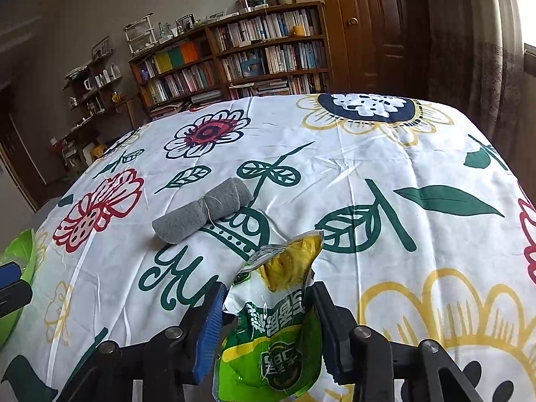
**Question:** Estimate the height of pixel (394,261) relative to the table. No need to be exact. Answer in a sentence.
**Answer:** It's 0 inches up.

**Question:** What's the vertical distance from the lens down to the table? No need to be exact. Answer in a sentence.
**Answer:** It's 5 inches up.

